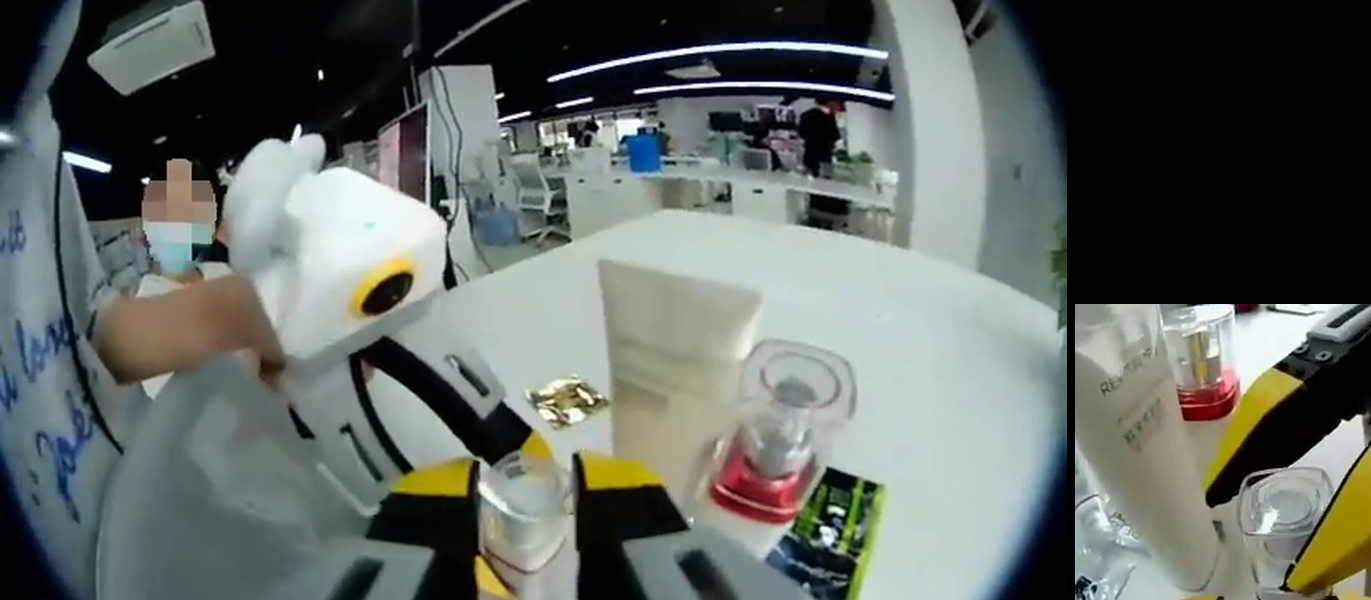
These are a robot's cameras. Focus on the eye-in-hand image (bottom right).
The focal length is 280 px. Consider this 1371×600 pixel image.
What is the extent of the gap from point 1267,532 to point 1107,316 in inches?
3.08

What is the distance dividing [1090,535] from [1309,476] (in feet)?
0.734

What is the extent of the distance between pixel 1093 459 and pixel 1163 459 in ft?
0.095

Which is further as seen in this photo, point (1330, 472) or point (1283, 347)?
point (1283, 347)

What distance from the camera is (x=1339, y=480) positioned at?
9.68 inches

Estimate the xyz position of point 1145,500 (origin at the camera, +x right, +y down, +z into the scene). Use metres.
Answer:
(-0.029, 0.017, 0.099)

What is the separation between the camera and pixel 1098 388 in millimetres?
72

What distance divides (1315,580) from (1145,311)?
98 millimetres

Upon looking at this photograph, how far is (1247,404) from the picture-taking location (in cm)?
9.2

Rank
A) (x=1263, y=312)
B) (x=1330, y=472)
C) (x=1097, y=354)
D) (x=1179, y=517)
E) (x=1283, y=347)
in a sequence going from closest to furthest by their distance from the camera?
1. (x=1097, y=354)
2. (x=1179, y=517)
3. (x=1330, y=472)
4. (x=1283, y=347)
5. (x=1263, y=312)

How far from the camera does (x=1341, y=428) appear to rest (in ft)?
1.007

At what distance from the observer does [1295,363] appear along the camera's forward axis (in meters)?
0.091

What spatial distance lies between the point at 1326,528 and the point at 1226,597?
0.147 meters

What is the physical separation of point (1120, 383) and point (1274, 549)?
0.219 feet

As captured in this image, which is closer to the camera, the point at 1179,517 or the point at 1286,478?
the point at 1286,478

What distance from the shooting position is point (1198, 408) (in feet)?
0.426

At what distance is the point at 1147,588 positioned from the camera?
0.620 feet

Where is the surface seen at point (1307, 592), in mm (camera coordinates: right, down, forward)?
(19, 33, 59)

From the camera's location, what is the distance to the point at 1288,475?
8.2 cm

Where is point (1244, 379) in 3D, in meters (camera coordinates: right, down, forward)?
(0.032, -0.114, 0.434)

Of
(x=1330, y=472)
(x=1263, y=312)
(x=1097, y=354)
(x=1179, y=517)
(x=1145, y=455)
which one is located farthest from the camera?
(x=1263, y=312)

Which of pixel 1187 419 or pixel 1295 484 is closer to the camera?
pixel 1295 484

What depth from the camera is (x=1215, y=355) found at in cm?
12.5
